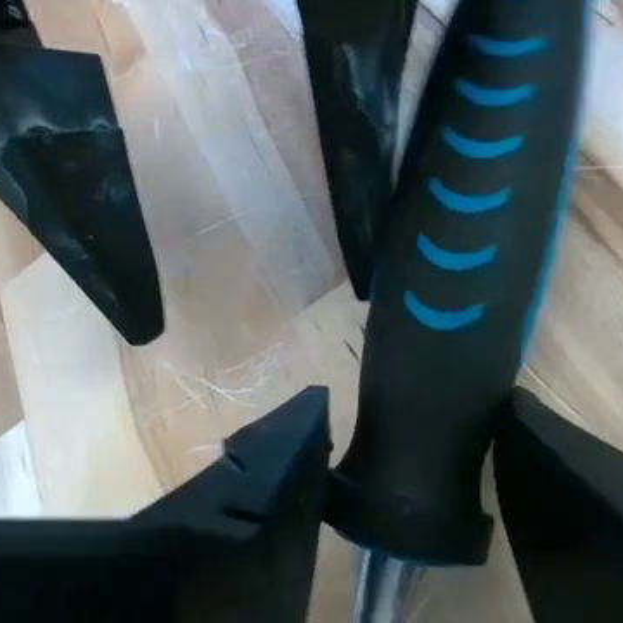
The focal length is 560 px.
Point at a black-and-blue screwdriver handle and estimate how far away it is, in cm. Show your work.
Pixel: (481, 191)
Edge pixels: (380, 253), (540, 290)
Span in the image = sqrt((540 - 380)^2 + (290 - 253)^2) = 164 px
Real span: about 2.9 cm
Depth = focal length * real span / span in the image = 560 * 2.9 / 164 = 9.9 cm
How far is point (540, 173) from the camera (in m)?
0.100
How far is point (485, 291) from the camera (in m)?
0.096
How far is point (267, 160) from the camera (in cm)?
13.6
